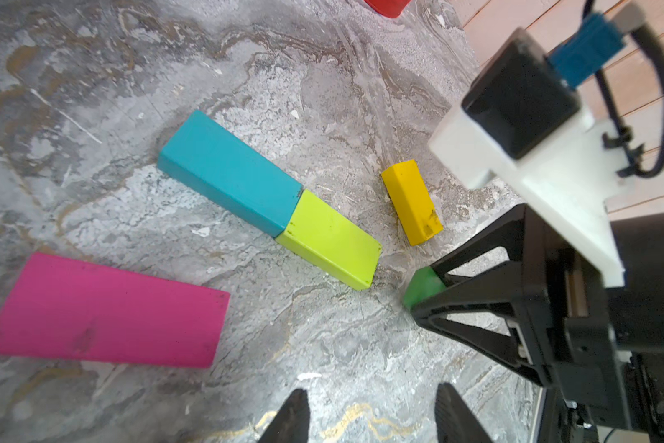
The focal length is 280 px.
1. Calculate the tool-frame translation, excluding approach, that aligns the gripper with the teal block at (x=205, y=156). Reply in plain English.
To line the gripper up with the teal block at (x=205, y=156) in its own frame, it should move 7.5 cm left and 6.1 cm up.
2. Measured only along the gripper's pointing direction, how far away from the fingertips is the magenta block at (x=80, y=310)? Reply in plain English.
The remaining forward travel before the fingers are even with the magenta block at (x=80, y=310) is 1.0 cm.
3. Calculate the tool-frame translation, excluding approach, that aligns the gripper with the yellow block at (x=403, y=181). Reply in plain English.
To line the gripper up with the yellow block at (x=403, y=181) in its own frame, it should move 2.3 cm right and 2.7 cm up.
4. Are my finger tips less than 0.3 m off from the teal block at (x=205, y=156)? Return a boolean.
True
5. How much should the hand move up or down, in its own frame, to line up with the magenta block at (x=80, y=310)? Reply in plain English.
The up/down offset of the magenta block at (x=80, y=310) from the tool axis, in the gripper's own frame, is 2.7 cm up.
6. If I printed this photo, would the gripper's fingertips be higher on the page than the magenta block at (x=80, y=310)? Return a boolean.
False.
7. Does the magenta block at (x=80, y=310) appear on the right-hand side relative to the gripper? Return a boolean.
False
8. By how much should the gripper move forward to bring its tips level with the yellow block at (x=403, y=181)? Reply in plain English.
In the gripper's forward direction, the gap from the tips to the yellow block at (x=403, y=181) measures 14.5 cm.
